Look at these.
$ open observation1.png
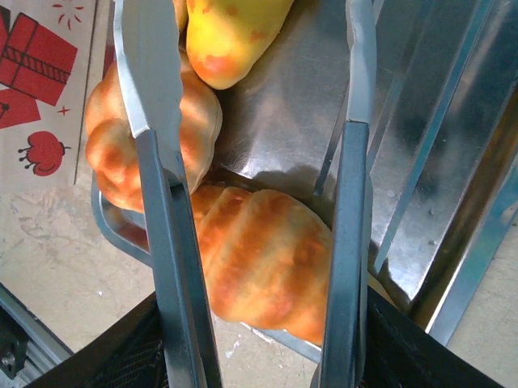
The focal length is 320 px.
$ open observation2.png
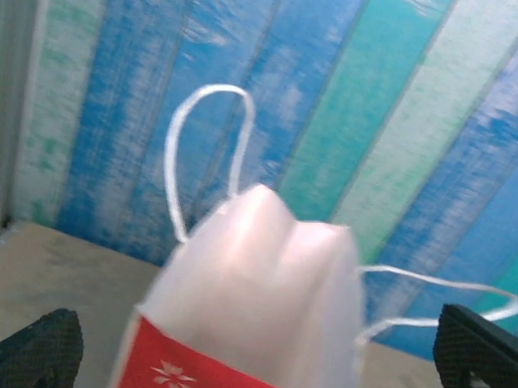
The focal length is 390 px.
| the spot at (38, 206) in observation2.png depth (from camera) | 58.4 cm |
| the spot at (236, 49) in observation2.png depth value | 48.4 cm |
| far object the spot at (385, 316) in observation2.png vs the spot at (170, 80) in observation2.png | the spot at (385, 316) in observation2.png |
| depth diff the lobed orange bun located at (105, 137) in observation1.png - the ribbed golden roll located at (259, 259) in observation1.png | 5.1 cm |
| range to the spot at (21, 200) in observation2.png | 58.0 cm |
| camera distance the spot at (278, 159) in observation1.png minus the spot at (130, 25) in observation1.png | 9.0 cm |
